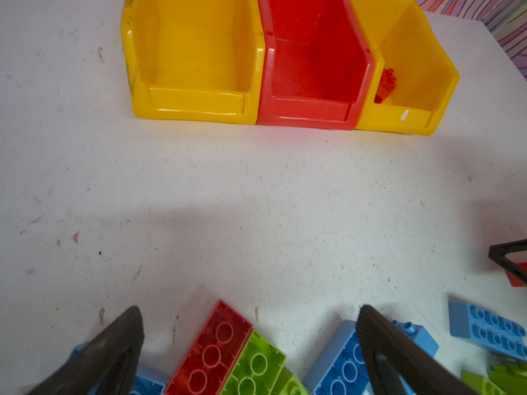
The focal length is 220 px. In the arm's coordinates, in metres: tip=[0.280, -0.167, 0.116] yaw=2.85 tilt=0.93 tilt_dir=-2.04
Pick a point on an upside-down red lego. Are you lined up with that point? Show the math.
Upside-down red lego: pixel (212, 349)
Spot straight below the gripper: (220, 315)
Gap right in the picture ≈ -0.004 m
Gap up in the picture ≈ -0.020 m
Picture right, in the arm's axes = (cos(yaw), sin(yaw)) = (cos(2.85), sin(2.85)) = (-0.958, 0.287)
Picture up, in the arm's axes = (-sin(yaw), cos(yaw)) = (-0.287, -0.958)
Move = gap right · picture right + gap up · picture up = -0.004 · (-0.958, 0.287) + (-0.020) · (-0.287, -0.958) = (0.010, 0.018) m
Target = tip + move = (0.280, -0.167) + (0.010, 0.018) = (0.290, -0.149) m
Distance to move = √(0.010² + 0.018²) = 0.021 m
Lined up (within 0.02 m)? 0.021 ≥ 0.02, so no
